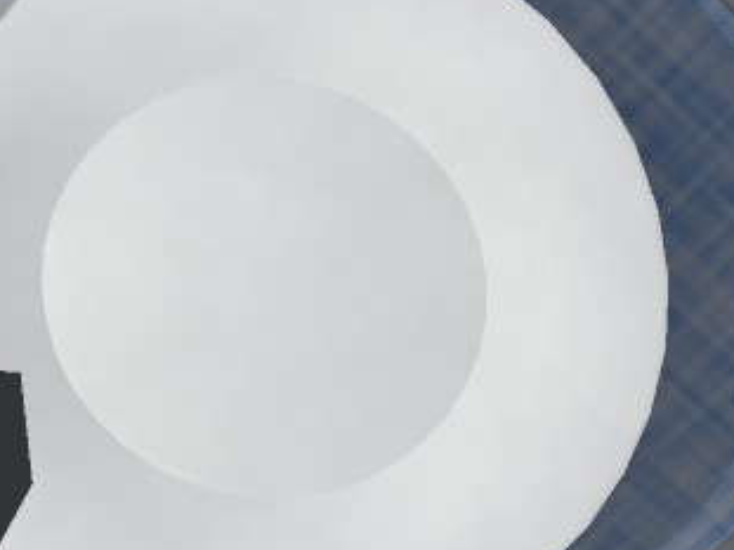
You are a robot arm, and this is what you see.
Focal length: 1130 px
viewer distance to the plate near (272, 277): 371 millimeters
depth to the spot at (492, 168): 352 millimeters
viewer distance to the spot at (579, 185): 344 millimeters
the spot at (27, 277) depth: 373 millimeters
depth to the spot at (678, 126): 353 millimeters
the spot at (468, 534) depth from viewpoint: 387 millimeters
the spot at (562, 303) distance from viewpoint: 361 millimeters
